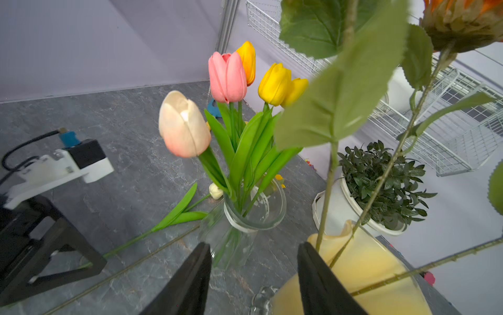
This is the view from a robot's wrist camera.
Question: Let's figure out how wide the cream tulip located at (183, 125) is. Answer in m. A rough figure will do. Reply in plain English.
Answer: A gripper closing on the cream tulip located at (183, 125) needs an opening of about 0.03 m.

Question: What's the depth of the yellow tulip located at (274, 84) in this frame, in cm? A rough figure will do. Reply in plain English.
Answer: Seen from the camera, the yellow tulip located at (274, 84) lies at a depth of 21 cm.

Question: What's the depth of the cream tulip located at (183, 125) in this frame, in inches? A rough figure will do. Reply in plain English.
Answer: From the lens, the cream tulip located at (183, 125) is about 5 in away.

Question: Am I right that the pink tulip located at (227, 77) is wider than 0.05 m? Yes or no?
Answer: no

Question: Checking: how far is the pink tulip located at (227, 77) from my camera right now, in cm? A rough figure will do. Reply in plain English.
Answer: The camera is separated from the pink tulip located at (227, 77) by 16 cm.

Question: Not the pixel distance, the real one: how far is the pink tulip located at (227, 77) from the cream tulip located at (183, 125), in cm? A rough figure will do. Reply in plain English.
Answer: Measured point to point, the pink tulip located at (227, 77) and the cream tulip located at (183, 125) are 6 cm apart.

